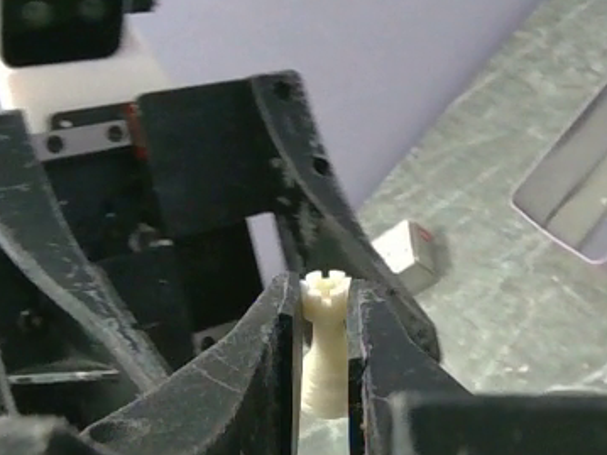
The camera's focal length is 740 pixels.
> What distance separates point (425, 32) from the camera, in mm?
744 mm
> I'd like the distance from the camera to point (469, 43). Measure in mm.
762 mm
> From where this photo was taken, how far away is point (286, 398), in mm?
118 mm
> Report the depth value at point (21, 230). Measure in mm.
205 mm
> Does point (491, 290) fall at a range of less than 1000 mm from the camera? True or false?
true
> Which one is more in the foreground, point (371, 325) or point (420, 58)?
point (371, 325)
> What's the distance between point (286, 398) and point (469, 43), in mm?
704 mm
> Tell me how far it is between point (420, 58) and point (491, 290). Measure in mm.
286 mm
